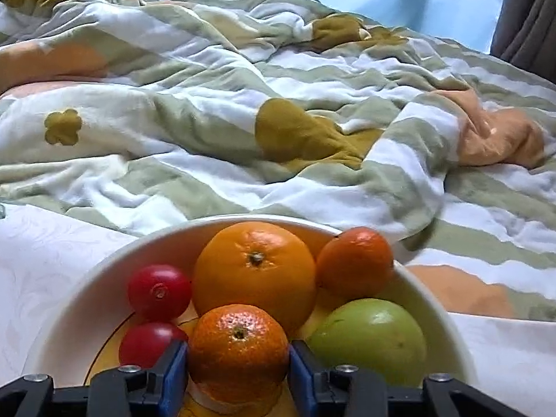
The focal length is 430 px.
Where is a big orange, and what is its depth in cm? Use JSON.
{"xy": [255, 269], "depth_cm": 17.9}
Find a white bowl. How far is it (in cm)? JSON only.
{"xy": [68, 323], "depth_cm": 18.7}
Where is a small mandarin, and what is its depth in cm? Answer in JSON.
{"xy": [237, 351], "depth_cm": 12.3}
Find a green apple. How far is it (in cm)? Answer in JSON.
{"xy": [370, 340], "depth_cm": 15.5}
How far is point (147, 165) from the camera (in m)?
0.59
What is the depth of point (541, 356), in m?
0.21
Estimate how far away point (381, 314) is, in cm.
16.1
